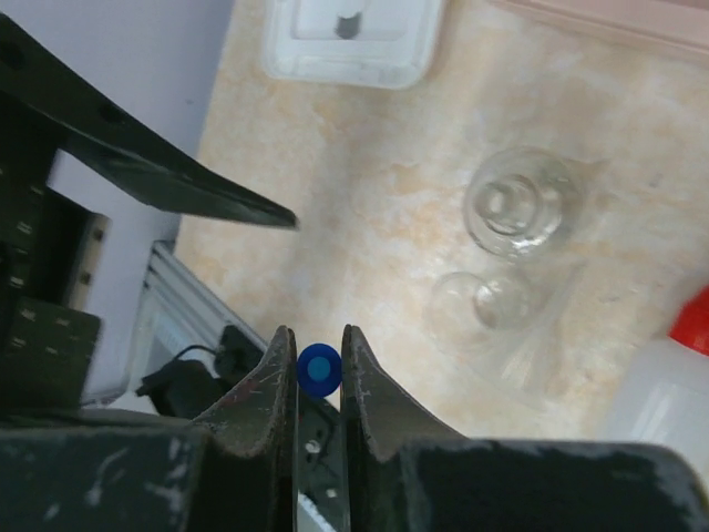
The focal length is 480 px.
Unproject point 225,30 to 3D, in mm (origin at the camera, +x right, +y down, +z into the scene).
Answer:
(-173, -314, 632)

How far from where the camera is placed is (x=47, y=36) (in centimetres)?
49.8

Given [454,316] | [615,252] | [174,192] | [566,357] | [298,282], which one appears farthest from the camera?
[298,282]

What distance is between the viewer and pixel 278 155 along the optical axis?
21.06 inches

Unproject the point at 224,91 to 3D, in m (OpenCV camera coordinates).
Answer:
(-0.163, -0.217, 0.591)

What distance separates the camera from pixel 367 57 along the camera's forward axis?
0.444 meters

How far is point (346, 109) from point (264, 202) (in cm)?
30.8

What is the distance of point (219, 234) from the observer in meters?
0.610

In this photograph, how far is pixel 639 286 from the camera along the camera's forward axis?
1.051 ft

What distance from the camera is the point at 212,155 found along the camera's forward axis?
0.614 m

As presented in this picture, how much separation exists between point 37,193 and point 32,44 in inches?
1.90

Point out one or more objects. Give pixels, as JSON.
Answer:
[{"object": "blue-capped tube", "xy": [319, 369]}]

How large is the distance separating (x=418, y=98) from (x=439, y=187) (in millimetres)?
82

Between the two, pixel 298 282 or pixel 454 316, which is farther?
pixel 298 282

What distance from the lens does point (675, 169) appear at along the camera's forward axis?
12.03 inches

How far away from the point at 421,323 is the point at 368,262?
0.079 meters

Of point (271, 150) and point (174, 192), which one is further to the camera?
point (271, 150)

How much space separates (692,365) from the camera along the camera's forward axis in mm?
267
